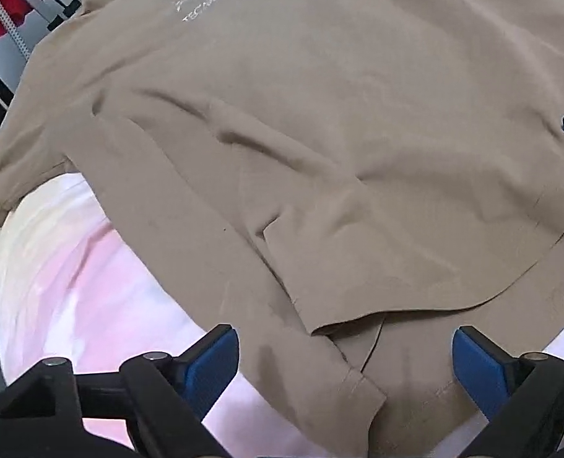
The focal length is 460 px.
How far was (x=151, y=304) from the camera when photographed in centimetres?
27.6

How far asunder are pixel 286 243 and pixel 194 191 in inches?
3.50

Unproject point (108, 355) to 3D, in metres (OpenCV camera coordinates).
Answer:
(-0.114, 0.081, 0.276)

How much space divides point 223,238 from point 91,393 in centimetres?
17.5

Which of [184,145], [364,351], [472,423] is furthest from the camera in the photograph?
[184,145]

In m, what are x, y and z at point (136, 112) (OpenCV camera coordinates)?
(-0.128, -0.099, 0.378)

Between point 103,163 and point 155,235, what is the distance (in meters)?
0.104

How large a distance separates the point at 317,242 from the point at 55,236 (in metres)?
0.262

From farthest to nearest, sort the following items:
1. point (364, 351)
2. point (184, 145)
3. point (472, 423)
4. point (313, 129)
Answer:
point (184, 145), point (313, 129), point (364, 351), point (472, 423)

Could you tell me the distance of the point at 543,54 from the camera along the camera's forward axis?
0.708 ft

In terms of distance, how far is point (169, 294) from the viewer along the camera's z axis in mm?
262

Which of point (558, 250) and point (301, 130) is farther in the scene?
point (301, 130)

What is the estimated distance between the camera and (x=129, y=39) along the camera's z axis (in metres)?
0.473

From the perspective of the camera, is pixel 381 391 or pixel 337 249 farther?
pixel 337 249

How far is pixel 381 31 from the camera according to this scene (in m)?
0.286

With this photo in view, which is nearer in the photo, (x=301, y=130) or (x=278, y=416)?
(x=278, y=416)

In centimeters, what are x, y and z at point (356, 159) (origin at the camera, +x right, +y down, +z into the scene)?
(4.0, -3.8, 24.6)

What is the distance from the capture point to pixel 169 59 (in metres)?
0.400

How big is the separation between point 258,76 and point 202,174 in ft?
0.281

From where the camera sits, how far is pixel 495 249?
189mm

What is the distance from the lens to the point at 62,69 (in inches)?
19.80

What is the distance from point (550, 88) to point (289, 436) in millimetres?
215

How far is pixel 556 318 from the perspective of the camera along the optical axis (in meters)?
0.163
